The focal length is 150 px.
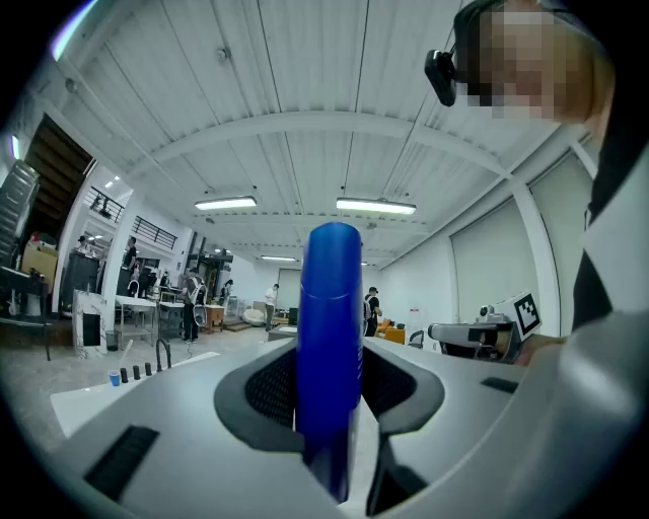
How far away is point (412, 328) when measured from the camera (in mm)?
3148

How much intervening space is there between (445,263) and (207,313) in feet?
19.709

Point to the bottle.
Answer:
[330, 346]

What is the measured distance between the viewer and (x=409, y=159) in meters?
1.565

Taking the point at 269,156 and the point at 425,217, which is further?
the point at 425,217

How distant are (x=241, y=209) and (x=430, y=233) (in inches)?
158.51

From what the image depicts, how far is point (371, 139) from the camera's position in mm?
1392

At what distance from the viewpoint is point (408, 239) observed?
3.794 metres

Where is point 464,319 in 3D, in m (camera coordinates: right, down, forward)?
(2.463, 1.066, 2.099)

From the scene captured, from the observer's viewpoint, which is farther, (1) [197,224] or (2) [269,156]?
(1) [197,224]

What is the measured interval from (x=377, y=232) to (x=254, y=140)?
3091 mm

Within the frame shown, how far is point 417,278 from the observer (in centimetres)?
369.9

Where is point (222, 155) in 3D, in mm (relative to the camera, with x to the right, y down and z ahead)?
(-1396, -1403, 1579)

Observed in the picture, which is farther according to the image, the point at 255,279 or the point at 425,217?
the point at 255,279

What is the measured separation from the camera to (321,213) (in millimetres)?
2959

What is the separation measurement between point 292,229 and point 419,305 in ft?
12.209

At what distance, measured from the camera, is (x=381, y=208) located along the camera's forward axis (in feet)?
6.924

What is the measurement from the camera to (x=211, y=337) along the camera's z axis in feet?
10.469
